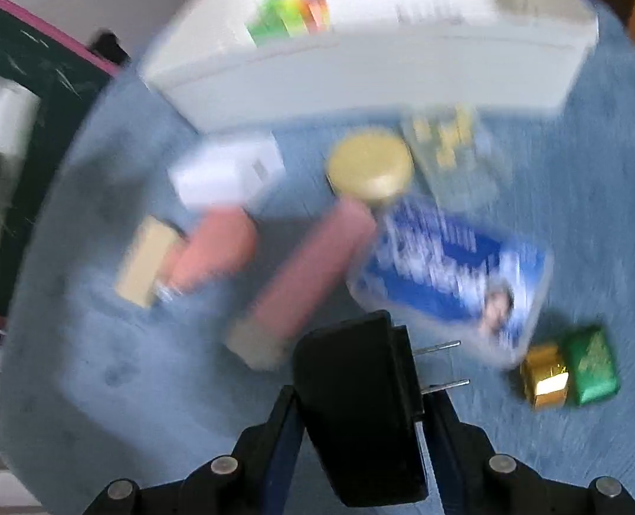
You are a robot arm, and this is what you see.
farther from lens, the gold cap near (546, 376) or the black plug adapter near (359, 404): the gold cap
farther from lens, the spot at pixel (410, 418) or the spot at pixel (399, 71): the spot at pixel (399, 71)
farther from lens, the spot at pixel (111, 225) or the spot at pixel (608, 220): the spot at pixel (111, 225)
